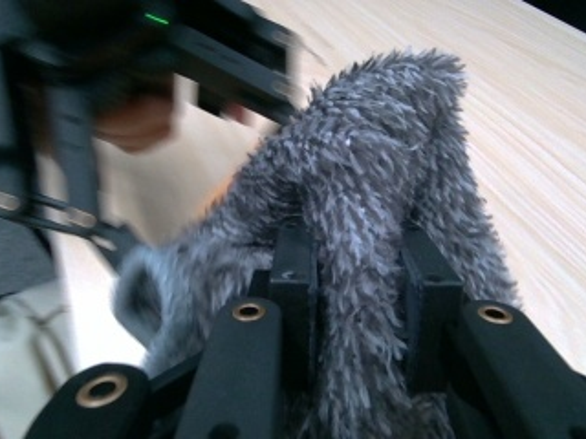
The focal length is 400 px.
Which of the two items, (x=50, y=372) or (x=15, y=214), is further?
(x=50, y=372)

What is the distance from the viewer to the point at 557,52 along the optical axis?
437 mm

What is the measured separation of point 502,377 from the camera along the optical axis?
52 millimetres

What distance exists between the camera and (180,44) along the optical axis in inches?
5.78

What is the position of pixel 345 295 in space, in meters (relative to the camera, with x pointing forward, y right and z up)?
(0.078, 0.010, -0.015)

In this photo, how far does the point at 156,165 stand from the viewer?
29.9 centimetres

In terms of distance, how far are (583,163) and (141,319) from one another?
35.8cm

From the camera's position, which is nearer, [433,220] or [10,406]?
[433,220]

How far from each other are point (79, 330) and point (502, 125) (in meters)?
0.356

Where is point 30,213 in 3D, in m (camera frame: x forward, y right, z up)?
(0.133, -0.086, 0.002)

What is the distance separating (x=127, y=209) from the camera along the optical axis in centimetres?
27.1

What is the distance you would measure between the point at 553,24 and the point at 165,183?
0.510 m

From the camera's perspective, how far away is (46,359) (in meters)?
0.286

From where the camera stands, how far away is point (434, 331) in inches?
2.80

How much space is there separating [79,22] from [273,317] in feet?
0.396

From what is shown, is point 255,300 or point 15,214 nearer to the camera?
point 255,300

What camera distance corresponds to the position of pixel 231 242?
95 millimetres

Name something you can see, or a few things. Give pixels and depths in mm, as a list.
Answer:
- shaggy grey cloth (370, 200): 84 mm
